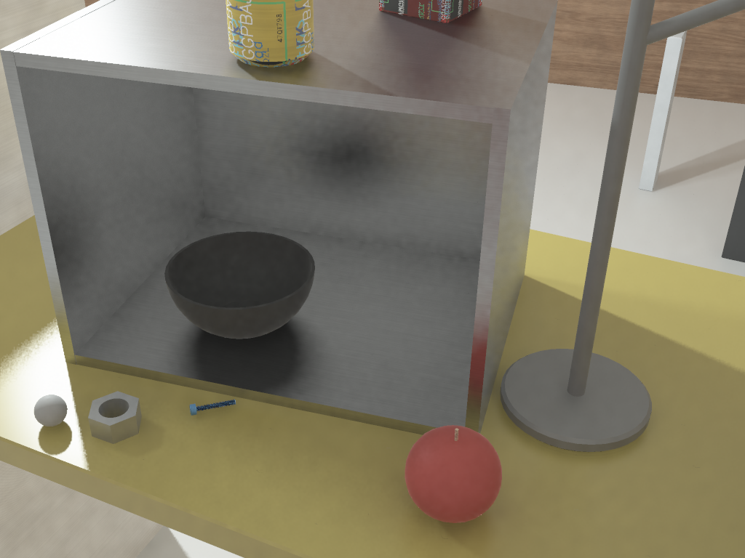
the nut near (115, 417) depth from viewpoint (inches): 29.4
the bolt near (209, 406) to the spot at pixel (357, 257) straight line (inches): 10.8
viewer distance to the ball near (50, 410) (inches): 29.6
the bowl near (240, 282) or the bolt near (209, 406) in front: bolt
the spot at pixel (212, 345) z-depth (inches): 33.4
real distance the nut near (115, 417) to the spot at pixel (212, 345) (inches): 5.1
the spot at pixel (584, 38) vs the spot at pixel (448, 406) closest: spot at pixel (448, 406)
